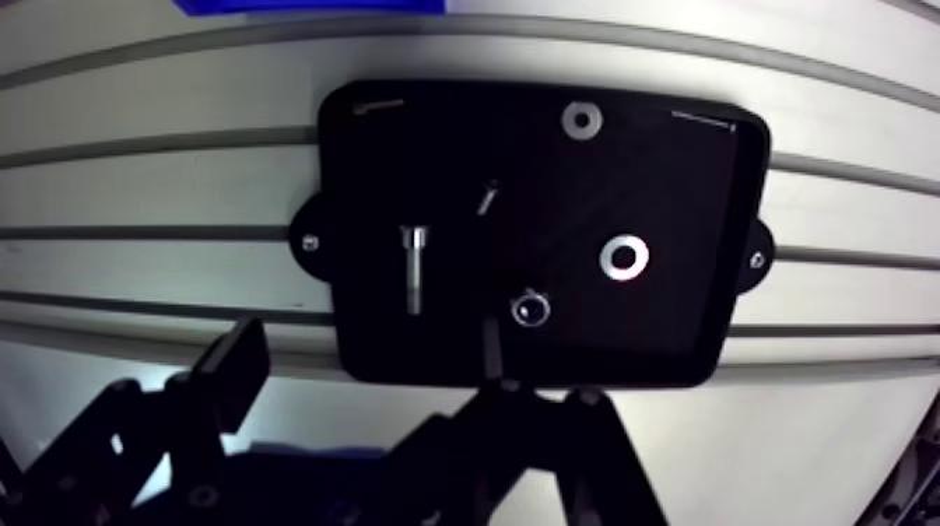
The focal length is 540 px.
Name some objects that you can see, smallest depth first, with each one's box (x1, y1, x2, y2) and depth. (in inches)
1. small metal screw: [187, 484, 220, 509]; 3.2 in
2. silver washer: [561, 102, 603, 141]; 8.7 in
3. silver bolt: [401, 227, 428, 315]; 9.5 in
4. silver washer: [599, 235, 650, 281]; 9.8 in
5. black tray: [290, 81, 771, 386]; 9.8 in
6. small metal screw: [302, 235, 320, 252]; 9.8 in

